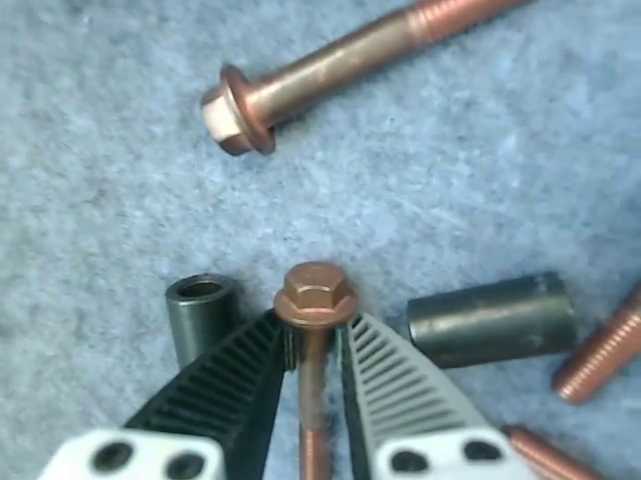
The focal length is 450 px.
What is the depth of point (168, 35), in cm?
9.9
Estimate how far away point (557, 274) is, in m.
0.103
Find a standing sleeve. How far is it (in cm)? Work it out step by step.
Pixel: (200, 316)
Opposite edges: (169, 324), (239, 312)
Size in the image = √((239 - 169)² + (324 - 312)²) = 71 px
Physical size ≈ 1.7 cm
Distance from the camera = focal length · physical size / size in the image = 450 · 1.7 / 71 = 10.8 cm
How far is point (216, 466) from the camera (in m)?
0.069
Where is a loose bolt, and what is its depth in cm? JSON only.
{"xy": [331, 71], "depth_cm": 8.8}
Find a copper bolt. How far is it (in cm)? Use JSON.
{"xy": [315, 297], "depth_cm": 10.4}
